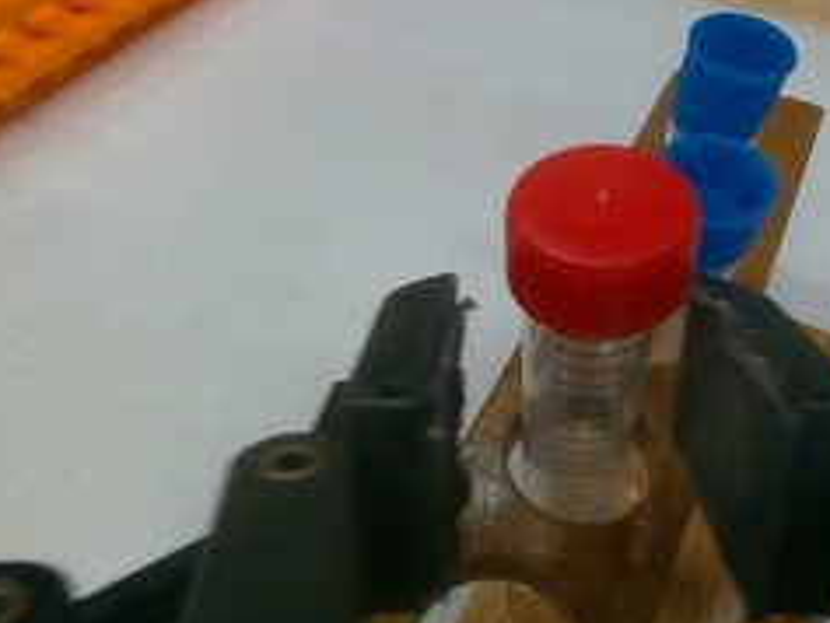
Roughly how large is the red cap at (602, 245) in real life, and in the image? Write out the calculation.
True size ≈ 1.8 cm
Endpoints: (602, 148), (602, 337)
Size in pixels = 337 - 148 = 189 px
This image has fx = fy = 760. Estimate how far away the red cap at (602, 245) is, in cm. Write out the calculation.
Depth = focal length × true size / size in pixels = 760 × 1.8 / 189 = 7.2 cm
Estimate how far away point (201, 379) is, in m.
0.22
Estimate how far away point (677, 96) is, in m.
0.12
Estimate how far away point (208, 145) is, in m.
0.29
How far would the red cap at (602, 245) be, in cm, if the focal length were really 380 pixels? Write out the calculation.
Depth = focal length × true size / size in pixels = 380 × 1.8 / 189 = 3.6 cm
